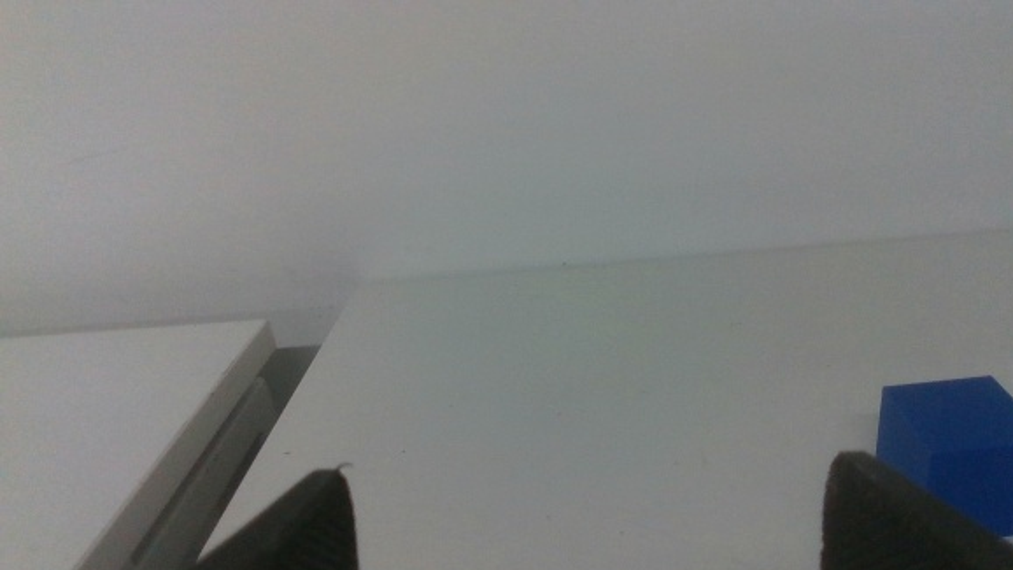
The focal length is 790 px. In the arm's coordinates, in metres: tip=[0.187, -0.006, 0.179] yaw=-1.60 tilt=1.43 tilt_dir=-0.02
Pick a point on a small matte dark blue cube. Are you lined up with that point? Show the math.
Small matte dark blue cube: pixel (964, 441)
Where the gripper would land, going straight down: below the image
Offset right in the image: about 0.150 m
Offset up in the image: about 0.164 m
Image right, in the arm's axes = (cos(yaw), sin(yaw)) = (cos(-1.60), sin(-1.60)) = (-0.029, -1.000)
Image up, in the arm's axes = (-sin(yaw), cos(yaw)) = (1.000, -0.029)
Move = offset right * image right + offset up * image up = 0.150 * (-0.029, -1.000) + 0.164 * (1.000, -0.029) = (0.160, -0.155) m
New position = tip + move = (0.187, -0.006) + (0.160, -0.155) = (0.347, -0.161) m
Distance to move = sqrt(0.160^2 + (-0.155)^2) = 0.223 m
Lined up (within 0.02 m)? 0.223 >= 0.02, so no
